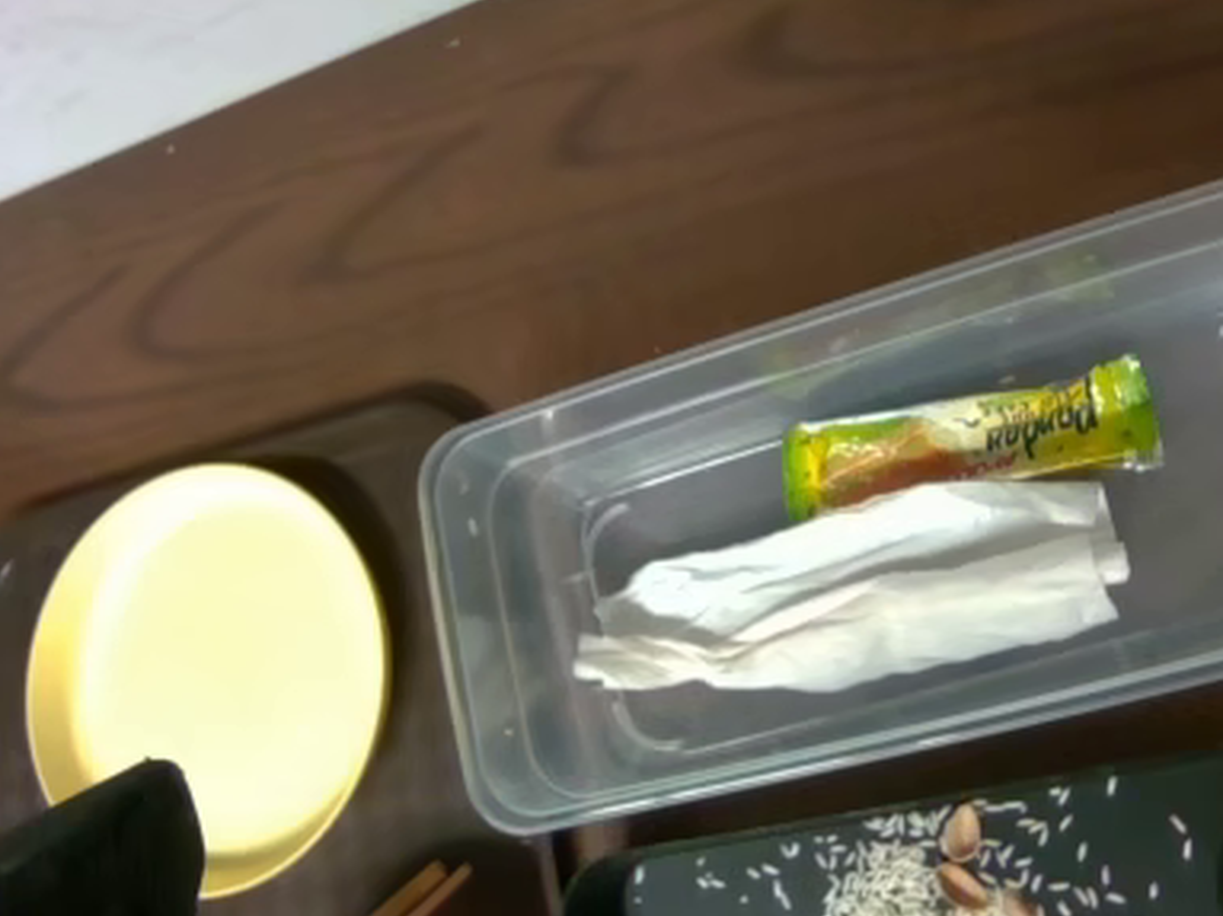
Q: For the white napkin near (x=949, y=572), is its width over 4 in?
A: Nope
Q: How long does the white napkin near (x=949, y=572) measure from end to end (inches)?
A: I'd guess 7.7 in.
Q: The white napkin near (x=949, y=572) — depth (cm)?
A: Looks like 35.9 cm.
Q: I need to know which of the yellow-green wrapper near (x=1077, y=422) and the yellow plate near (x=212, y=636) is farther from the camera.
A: The more distant is the yellow plate.
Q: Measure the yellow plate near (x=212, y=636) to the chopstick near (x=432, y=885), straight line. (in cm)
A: It's about 15.6 cm.
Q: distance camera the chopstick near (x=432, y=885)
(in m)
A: 0.422 m, roughly.
